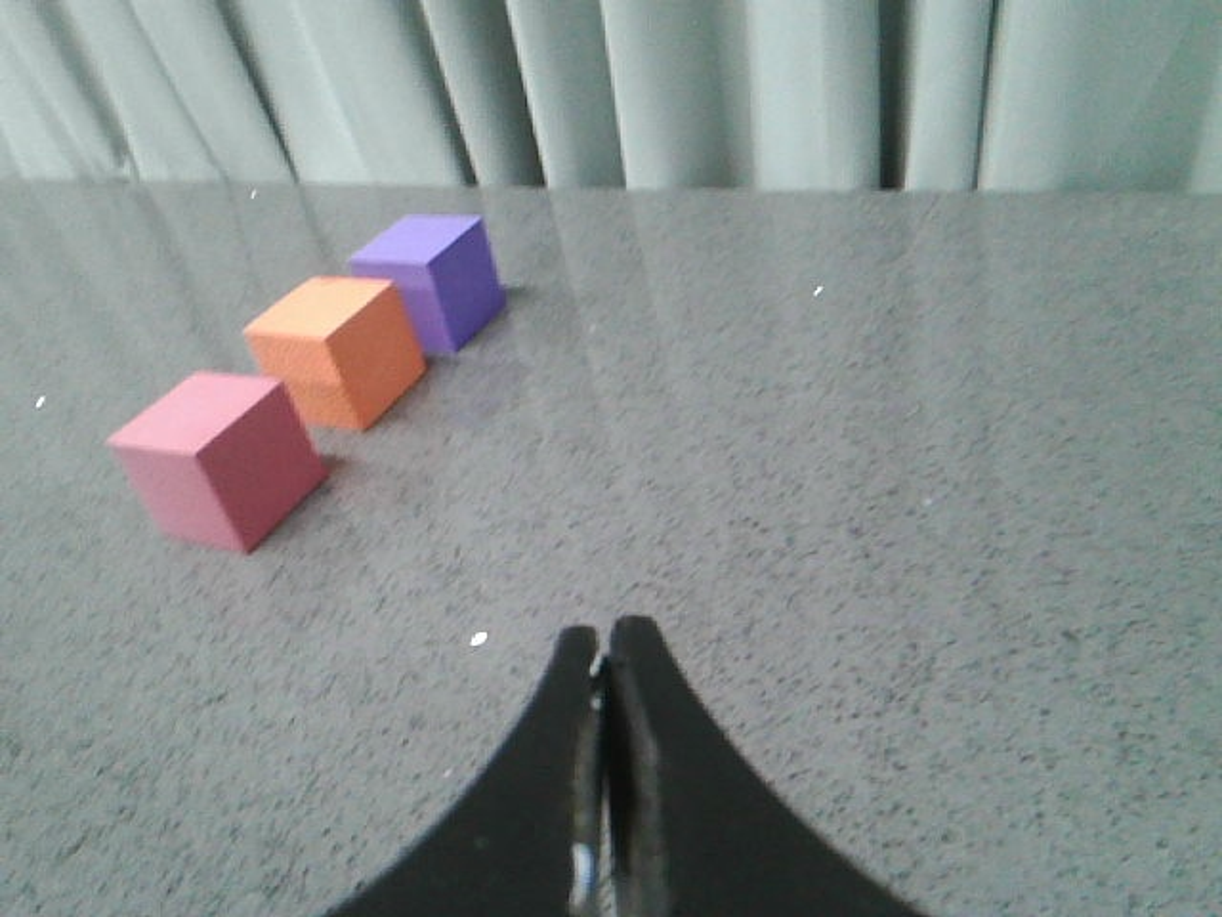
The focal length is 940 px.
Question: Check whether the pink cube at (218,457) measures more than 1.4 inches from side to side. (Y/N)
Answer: Y

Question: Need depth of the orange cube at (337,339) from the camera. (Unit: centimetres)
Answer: 48.7

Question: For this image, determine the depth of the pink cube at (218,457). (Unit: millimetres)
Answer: 423

